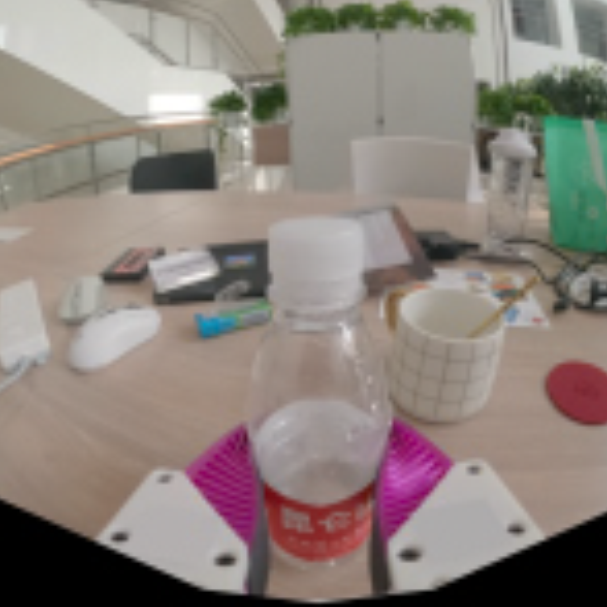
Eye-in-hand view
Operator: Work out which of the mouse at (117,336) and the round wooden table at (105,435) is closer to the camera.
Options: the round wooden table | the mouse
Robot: the round wooden table
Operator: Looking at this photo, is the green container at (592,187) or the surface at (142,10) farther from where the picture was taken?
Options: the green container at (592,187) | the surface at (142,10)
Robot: the surface at (142,10)
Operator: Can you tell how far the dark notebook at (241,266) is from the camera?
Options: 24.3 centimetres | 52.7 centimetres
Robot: 52.7 centimetres
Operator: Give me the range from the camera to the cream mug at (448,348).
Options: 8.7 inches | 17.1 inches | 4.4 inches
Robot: 8.7 inches
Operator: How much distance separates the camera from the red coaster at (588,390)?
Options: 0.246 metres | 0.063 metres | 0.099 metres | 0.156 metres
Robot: 0.246 metres
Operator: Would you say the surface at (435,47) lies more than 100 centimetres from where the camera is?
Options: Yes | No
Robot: Yes
